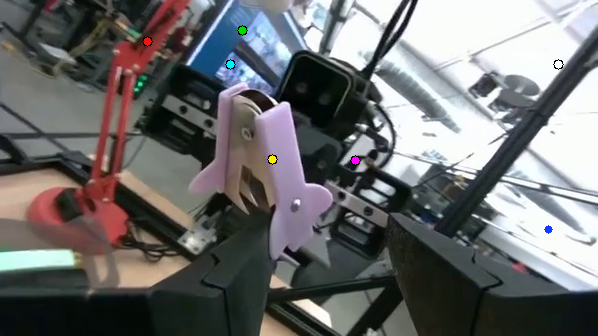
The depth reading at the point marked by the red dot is nineteen inches.
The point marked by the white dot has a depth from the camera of one hundred sixteen inches.
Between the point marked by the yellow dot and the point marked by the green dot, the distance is forty-one inches.
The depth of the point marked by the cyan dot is forty inches.
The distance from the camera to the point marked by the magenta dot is eight inches.
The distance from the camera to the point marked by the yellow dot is three inches.
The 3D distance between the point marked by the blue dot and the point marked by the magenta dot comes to two hundred twenty-five inches.
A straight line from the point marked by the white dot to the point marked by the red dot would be one hundred fifty inches long.
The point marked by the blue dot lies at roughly one hundred seventy-seven inches from the camera.
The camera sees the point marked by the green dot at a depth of thirty-nine inches.
